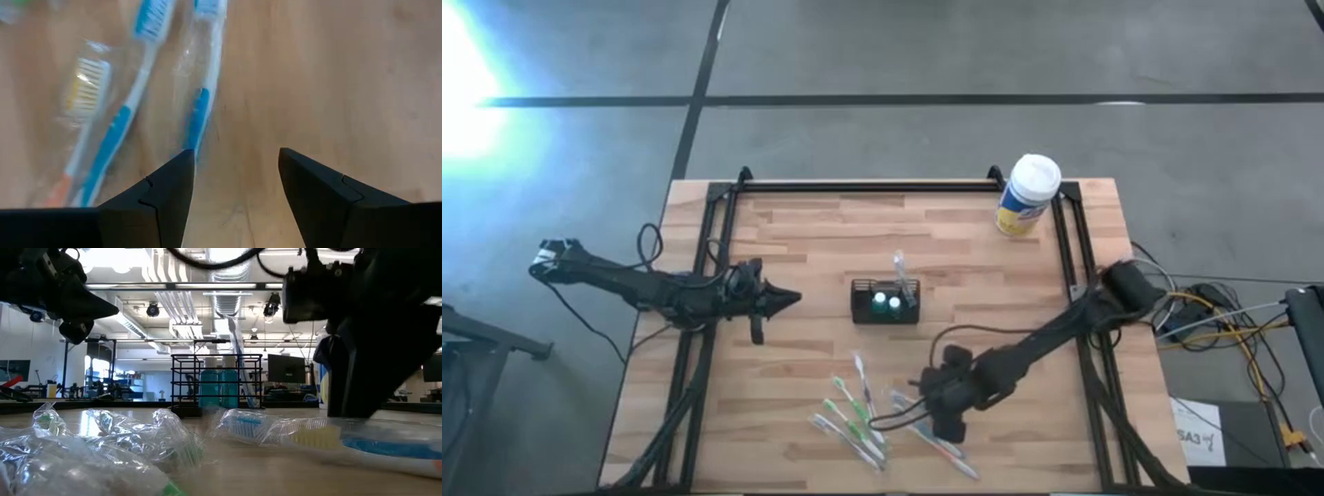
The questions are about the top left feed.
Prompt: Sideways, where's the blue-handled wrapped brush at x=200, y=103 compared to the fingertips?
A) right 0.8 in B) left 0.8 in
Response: B) left 0.8 in

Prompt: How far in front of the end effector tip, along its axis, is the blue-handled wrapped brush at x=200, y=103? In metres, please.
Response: 0.016 m

